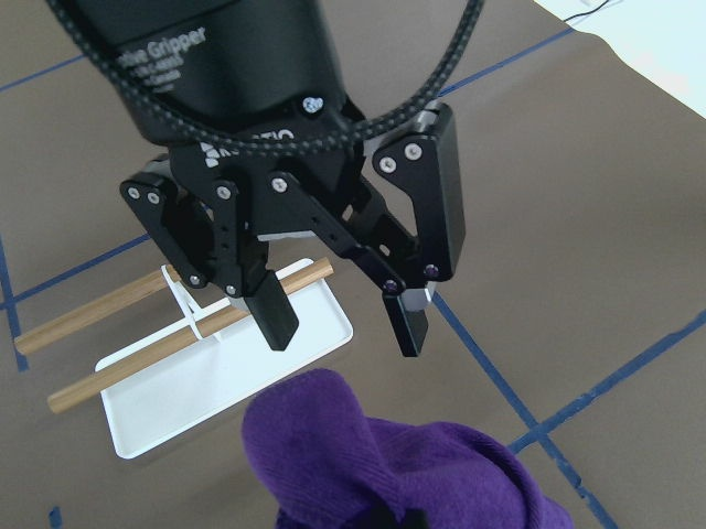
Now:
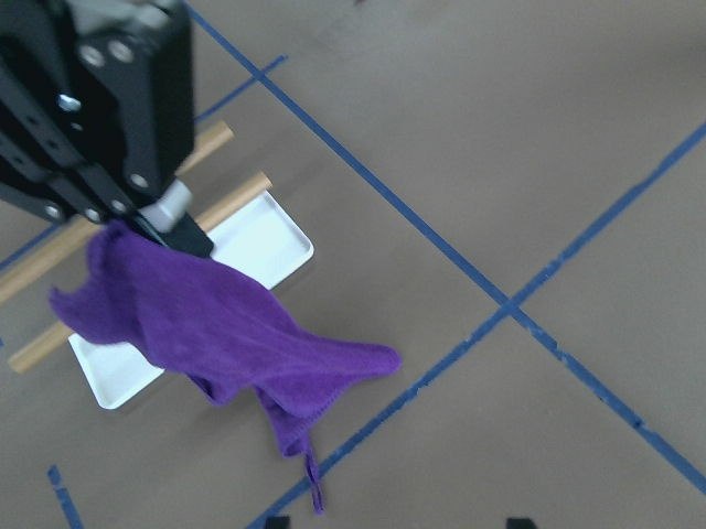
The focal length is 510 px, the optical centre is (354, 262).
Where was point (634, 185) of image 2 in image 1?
[671, 334]
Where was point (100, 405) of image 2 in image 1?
[117, 453]
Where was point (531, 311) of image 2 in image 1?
[559, 441]
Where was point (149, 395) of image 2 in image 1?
[166, 451]
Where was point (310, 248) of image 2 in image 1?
[350, 332]
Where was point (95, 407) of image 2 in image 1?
[111, 454]
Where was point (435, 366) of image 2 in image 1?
hidden
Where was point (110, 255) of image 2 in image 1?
moved
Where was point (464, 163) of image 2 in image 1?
[510, 279]
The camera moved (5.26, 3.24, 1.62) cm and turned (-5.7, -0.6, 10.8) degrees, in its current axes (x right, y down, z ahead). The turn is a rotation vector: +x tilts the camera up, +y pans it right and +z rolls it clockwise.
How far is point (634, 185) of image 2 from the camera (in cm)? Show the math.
Same point in image 1: (671, 334)
Lens distortion: small
Corrected for the turn = (671, 334) rotated by (5.7, 0.6, -10.8) degrees = (681, 222)
Parallax in x = 681 − 634 = 47 px
Pixels from centre = 681 − 354 = 327 px
Depth = (focal length × move right − pixels from centre × move ahead) / parallax = (510 × 5.26 − 327 × 1.62) / 47 = (2682.6 − 529.74) / 47 = 2152.86 / 47 = 45.8 cm
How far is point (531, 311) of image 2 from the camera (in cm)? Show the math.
Same point in image 1: (559, 441)
Lens distortion: small
Corrected for the turn = (559, 441) rotated by (5.7, 0.6, -10.8) degrees = (585, 346)
Parallax in x = 585 − 531 = 54 px
Pixels from centre = 585 − 354 = 231 px
Depth = (focal length × move right − pixels from centre × move ahead) / parallax = (510 × 5.26 − 231 × 1.62) / 54 = (2682.6 − 374.22) / 54 = 2308.38 / 54 = 42.7 cm
